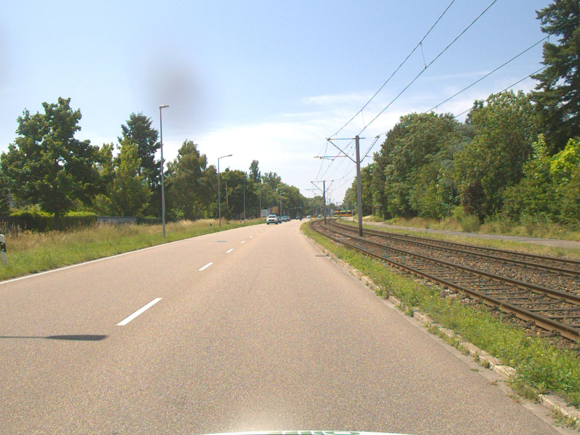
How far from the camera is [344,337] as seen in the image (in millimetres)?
7824

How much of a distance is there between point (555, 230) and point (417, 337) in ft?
99.6

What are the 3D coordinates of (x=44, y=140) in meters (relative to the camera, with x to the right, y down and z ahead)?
(-17.64, -5.30, 41.78)

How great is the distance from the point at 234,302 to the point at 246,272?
244 inches

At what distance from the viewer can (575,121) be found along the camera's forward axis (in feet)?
151

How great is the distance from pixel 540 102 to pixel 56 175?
124 ft

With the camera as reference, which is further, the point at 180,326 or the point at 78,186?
the point at 78,186

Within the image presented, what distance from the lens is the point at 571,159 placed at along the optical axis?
37289mm

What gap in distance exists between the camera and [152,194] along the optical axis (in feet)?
248

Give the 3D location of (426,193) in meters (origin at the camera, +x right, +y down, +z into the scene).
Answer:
(15.33, -2.63, 65.97)

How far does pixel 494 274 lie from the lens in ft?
50.6

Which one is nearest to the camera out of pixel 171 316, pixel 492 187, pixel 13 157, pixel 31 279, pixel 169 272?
pixel 171 316

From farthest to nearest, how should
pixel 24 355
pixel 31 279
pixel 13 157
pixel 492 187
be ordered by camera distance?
pixel 492 187, pixel 13 157, pixel 31 279, pixel 24 355

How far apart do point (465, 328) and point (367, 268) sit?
8.41 meters

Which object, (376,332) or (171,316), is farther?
(171,316)

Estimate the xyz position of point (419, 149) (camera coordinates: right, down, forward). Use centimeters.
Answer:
(1744, -864, 7874)

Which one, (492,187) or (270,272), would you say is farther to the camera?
(492,187)

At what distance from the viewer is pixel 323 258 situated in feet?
78.0

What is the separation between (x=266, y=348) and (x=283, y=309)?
3.20 m

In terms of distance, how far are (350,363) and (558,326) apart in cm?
351

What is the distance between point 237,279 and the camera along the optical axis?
15130mm

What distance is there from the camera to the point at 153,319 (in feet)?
29.2

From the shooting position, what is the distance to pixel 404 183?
261ft
